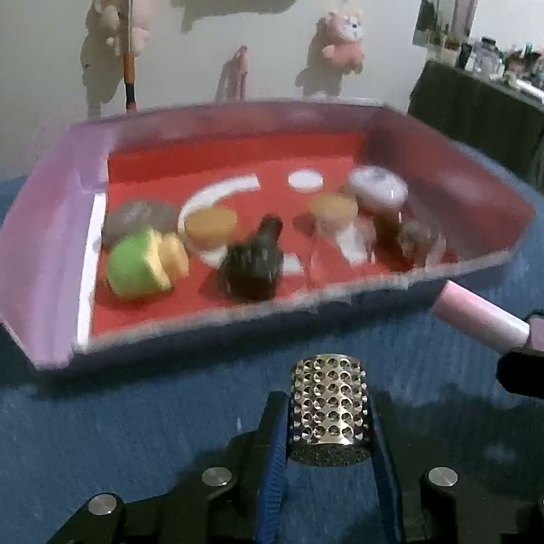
Question: For the dark bottle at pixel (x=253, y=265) to reach the studded silver cylinder, which depth direction relative to the camera is needed: farther or closer?
Answer: Closer.

Question: Looking at the picture, is the studded silver cylinder down or up from the dark bottle? Just say which.
Answer: Down.

Question: With the gripper camera view in mind, would the studded silver cylinder be wider than 40 millimeters? Reply YES or NO.
Answer: NO.

